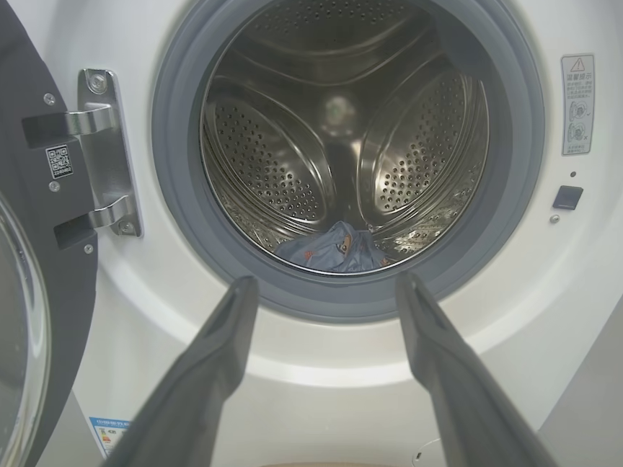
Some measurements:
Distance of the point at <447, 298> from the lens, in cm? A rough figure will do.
About 36 centimeters.
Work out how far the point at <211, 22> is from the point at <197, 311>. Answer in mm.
About 266 millimeters.
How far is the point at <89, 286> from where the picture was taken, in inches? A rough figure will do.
About 11 inches.
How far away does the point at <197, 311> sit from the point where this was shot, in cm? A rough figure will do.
About 37 centimeters.
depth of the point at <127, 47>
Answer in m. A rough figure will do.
About 0.27 meters.
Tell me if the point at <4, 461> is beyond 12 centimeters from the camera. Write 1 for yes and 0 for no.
1
